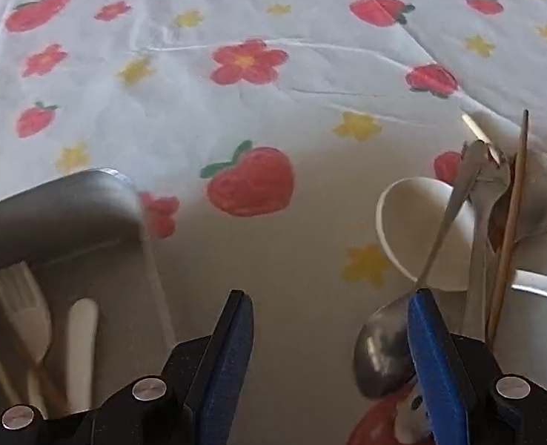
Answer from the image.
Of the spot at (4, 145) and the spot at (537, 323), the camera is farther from the spot at (4, 145).
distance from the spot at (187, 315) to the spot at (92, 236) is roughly 6.5 cm
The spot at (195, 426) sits 7.4 cm from the camera.
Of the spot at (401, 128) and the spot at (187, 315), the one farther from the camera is the spot at (401, 128).
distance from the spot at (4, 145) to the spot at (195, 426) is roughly 29.4 cm
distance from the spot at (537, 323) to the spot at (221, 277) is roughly 15.5 cm
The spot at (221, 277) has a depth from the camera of 21.9 cm.
